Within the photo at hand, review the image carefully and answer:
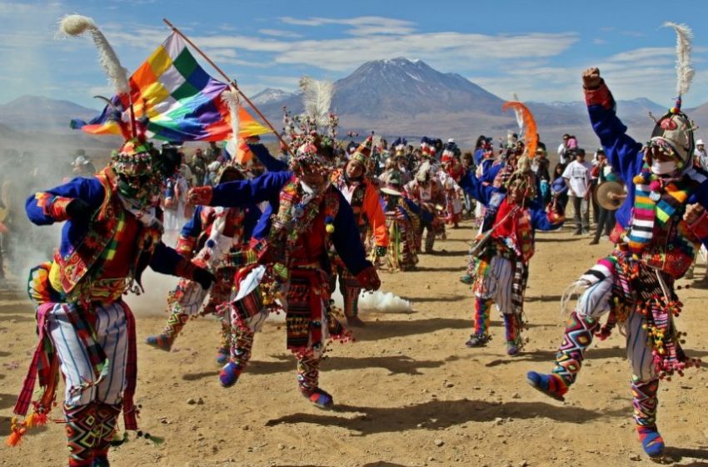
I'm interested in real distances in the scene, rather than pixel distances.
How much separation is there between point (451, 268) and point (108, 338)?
34.4 feet

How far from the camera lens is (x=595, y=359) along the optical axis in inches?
311

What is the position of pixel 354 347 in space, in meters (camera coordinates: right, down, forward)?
(0.00, 1.25, 8.53)

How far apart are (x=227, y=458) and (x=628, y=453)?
2.80 m

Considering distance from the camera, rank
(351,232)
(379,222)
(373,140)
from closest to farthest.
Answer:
(351,232) → (379,222) → (373,140)

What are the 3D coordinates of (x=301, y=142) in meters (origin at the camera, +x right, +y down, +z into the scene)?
(-0.41, -0.72, 6.10)

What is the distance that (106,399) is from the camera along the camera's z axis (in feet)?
14.6

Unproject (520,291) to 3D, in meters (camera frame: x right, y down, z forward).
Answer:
(1.67, 0.58, 7.82)

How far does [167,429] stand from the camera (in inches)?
235

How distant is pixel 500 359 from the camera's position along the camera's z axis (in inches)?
311

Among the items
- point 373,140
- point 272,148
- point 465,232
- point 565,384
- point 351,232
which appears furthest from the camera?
point 272,148

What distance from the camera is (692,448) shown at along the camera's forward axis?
5.48m

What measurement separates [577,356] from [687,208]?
116 cm

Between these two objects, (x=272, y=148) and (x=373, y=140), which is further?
(x=272, y=148)

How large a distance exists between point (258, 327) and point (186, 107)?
18.4 ft

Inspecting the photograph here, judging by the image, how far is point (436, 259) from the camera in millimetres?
15672

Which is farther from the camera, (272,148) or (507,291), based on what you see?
(272,148)

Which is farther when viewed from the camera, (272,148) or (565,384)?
(272,148)

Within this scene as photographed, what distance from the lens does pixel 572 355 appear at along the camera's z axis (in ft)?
16.3

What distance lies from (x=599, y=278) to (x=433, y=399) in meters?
2.24

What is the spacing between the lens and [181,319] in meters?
7.86

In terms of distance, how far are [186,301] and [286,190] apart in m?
2.38

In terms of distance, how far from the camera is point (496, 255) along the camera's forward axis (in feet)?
25.9
